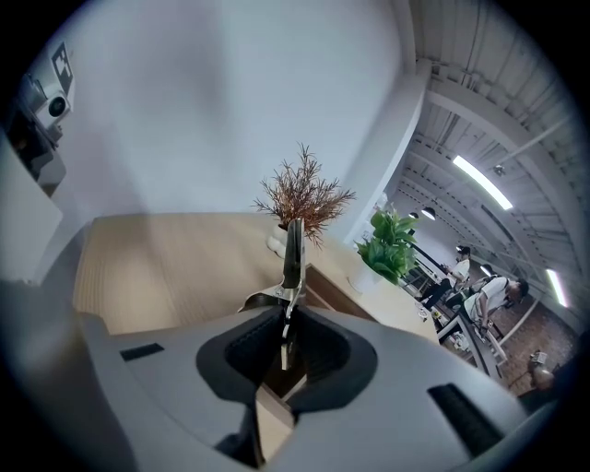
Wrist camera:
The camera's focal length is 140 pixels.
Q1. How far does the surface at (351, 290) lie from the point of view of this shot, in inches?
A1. 16.5in

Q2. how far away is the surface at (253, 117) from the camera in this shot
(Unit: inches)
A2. 14.6in

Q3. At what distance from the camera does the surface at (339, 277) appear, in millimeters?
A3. 455mm

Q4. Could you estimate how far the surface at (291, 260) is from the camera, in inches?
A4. 4.9in

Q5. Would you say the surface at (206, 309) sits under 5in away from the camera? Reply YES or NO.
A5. NO

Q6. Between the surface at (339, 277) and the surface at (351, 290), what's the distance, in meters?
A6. 0.059m

